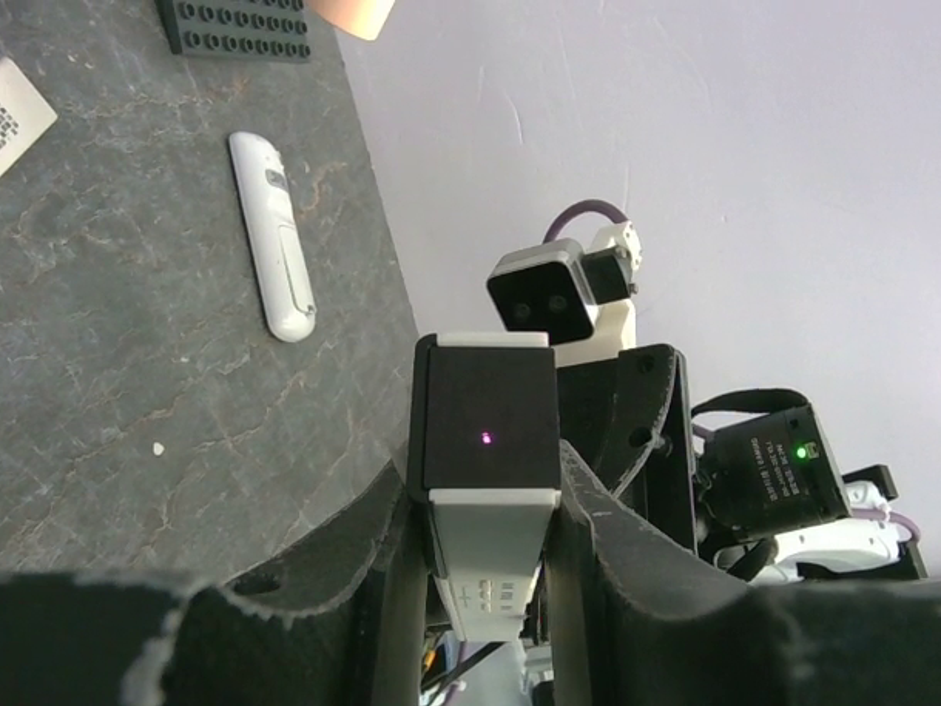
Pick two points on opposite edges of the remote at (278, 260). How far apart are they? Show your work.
Actual size ≈ 14.5 cm
Edges: (250, 133), (297, 342)
Size in pixels = √((297 - 250)² + (342 - 133)²) = 214 px
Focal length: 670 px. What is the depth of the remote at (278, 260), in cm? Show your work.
Distance from the camera = focal length × actual size / size in pixels = 670 × 14.5 / 214 = 45.4 cm
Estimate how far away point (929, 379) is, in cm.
75.9
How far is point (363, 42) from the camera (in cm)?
78.0
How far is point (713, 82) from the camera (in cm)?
73.5
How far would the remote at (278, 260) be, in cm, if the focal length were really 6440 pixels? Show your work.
Distance from the camera = focal length × actual size / size in pixels = 6440 × 14.5 / 214 = 436.4 cm
